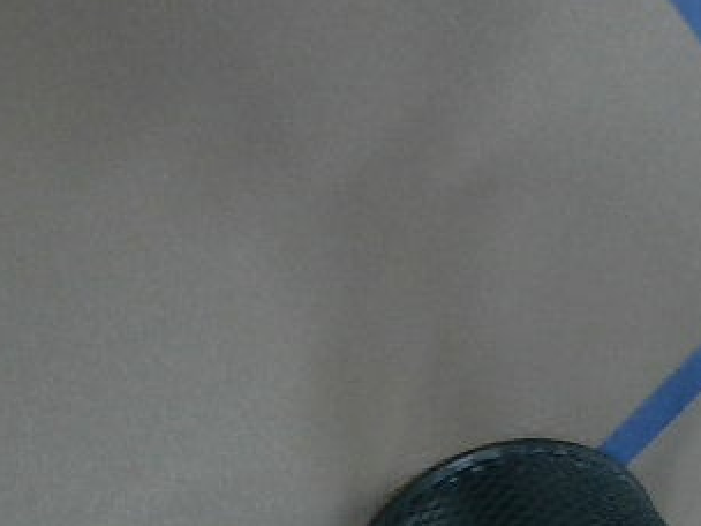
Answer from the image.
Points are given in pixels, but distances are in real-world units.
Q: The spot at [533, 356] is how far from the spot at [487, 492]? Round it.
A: 3cm.
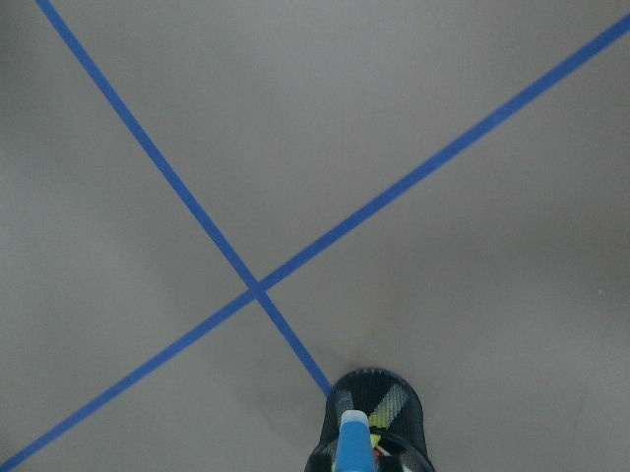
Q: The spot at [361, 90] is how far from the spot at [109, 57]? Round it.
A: 21cm.
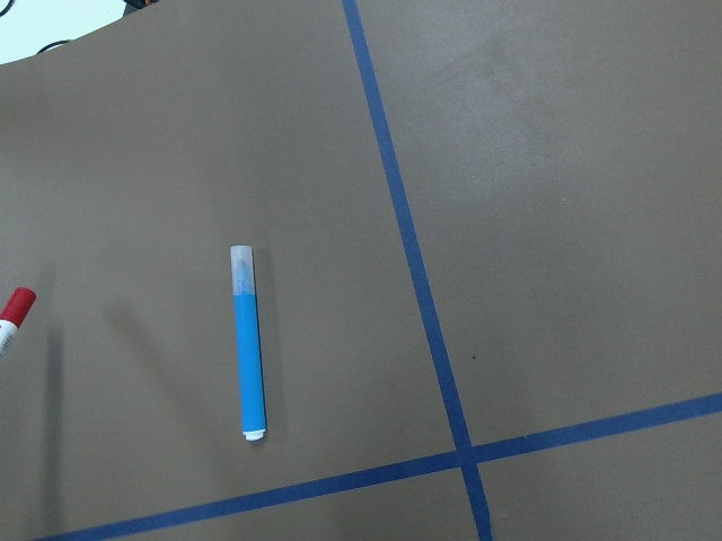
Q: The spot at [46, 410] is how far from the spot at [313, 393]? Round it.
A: 22cm.
